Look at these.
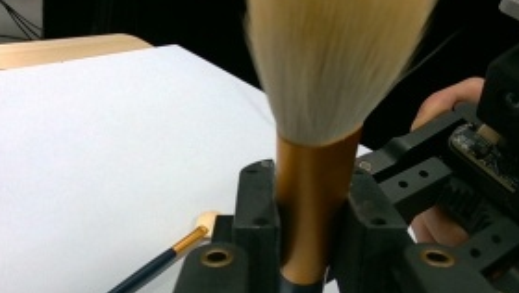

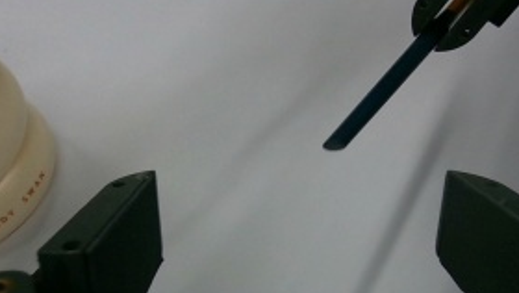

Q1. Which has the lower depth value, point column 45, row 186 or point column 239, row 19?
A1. Point column 45, row 186.

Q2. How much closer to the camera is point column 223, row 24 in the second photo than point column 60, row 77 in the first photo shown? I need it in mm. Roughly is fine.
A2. 138 mm.

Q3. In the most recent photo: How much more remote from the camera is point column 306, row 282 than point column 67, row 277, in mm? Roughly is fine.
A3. ~127 mm.

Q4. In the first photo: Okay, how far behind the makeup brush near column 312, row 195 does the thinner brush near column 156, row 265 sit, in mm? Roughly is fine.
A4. ~172 mm.

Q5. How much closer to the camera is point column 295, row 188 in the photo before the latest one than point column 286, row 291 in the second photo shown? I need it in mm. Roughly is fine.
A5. 105 mm.

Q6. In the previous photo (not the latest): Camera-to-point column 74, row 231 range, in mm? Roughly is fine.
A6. ~268 mm.

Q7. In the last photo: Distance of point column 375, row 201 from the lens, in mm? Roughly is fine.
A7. ~218 mm.

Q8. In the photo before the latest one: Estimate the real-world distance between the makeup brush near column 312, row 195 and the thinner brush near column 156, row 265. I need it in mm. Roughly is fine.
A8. ~200 mm.

